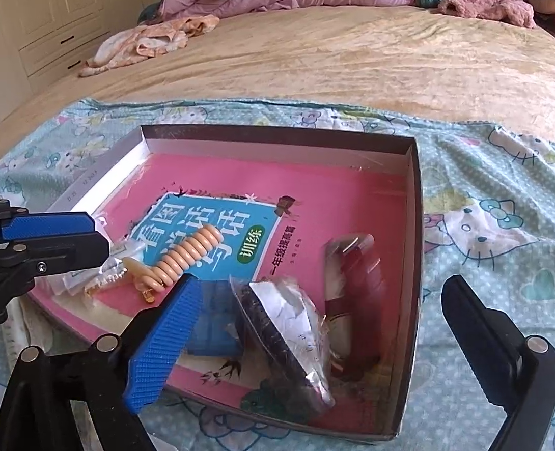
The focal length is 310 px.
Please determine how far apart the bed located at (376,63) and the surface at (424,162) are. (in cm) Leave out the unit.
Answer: 31.2
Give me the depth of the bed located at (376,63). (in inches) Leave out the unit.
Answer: 18.7
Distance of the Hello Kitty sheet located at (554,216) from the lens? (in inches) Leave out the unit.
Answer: 7.3
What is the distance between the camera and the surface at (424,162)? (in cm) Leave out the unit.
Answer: 26.4
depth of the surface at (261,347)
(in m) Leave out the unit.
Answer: 0.141
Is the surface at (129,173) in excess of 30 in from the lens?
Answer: No.
